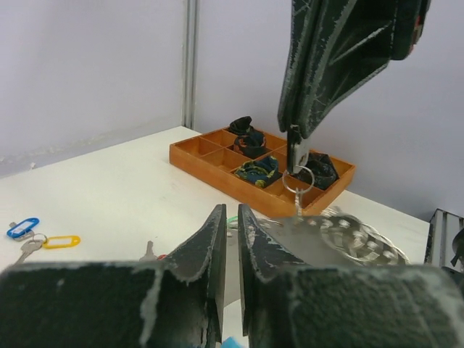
[request] I need the distance from the fingertips to the small key at x=30, y=246. Give it in m. Leave out the unit.
[reply] 0.395
